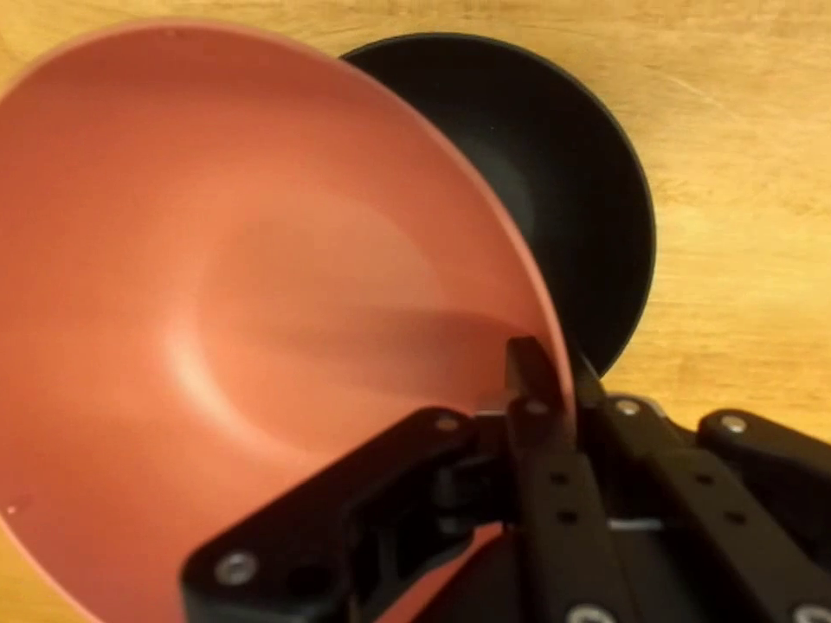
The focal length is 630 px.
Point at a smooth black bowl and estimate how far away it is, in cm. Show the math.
Location: (531, 126)
Endpoints: (434, 32), (647, 297)
Size in pixels = √((647 - 434)² + (297 - 32)²) = 340 px
Actual size ≈ 13.3 cm
Depth = focal length · actual size / size in pixels = 630 · 13.3 / 340 = 24.6 cm
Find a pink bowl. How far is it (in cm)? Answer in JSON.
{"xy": [230, 271], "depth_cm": 21.0}
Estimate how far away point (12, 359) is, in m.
0.188
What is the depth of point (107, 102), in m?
0.157
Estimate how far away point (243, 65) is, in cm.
14.5
